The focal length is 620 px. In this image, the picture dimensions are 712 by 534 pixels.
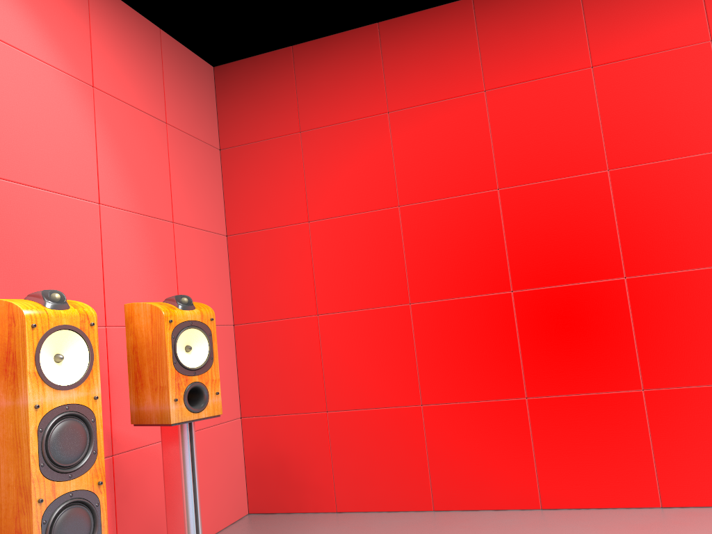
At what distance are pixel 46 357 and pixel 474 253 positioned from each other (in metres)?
2.02

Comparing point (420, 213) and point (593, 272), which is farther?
point (420, 213)

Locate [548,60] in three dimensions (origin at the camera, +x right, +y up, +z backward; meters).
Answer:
(0.92, 0.99, -2.96)

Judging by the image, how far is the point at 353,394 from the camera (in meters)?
3.13

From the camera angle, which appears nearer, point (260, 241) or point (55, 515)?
point (55, 515)

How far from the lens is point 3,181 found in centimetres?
208

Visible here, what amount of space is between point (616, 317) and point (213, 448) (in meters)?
2.00

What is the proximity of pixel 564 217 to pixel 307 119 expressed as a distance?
1439mm

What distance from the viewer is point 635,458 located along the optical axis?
270cm

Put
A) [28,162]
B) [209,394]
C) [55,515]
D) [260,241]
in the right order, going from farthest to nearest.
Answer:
[260,241] → [28,162] → [209,394] → [55,515]

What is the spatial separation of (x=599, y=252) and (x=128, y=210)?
6.91 ft

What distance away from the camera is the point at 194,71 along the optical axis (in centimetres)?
336

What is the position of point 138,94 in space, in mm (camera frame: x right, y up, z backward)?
(-1008, 799, -2850)

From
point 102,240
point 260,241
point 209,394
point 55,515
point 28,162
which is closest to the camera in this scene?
point 55,515

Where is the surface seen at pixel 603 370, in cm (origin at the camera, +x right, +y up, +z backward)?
(111, -47, -277)

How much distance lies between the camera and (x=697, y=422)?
2632 mm

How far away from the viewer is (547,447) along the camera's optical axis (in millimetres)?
2816

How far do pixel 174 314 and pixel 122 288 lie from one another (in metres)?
0.68

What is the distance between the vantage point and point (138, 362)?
2048mm

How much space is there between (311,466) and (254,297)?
938 mm

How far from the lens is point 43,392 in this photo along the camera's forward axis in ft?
4.85

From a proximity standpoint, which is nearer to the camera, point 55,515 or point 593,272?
point 55,515

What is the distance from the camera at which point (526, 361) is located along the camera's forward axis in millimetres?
2878
